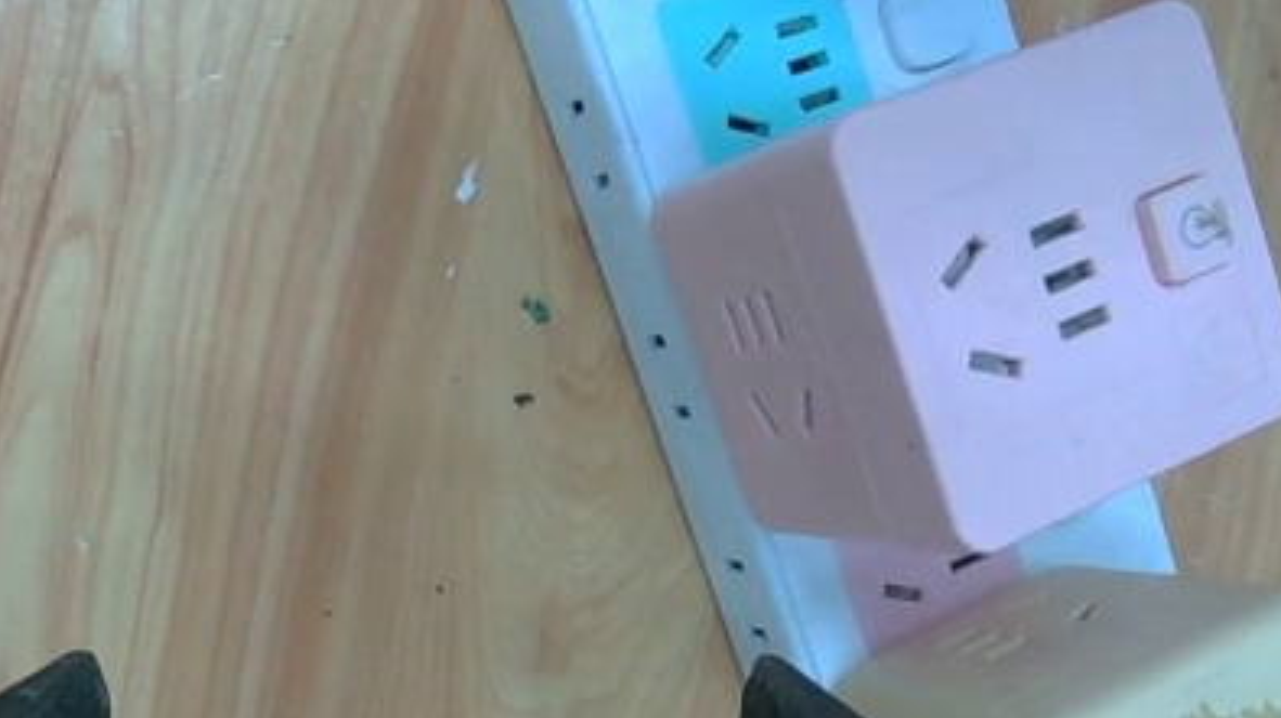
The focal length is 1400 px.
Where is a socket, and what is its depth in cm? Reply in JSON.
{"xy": [999, 258], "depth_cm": 17.7}
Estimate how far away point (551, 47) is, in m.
0.235
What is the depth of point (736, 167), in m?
0.196
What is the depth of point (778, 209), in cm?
18.6
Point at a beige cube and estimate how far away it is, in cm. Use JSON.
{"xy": [1142, 703], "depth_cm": 18.6}
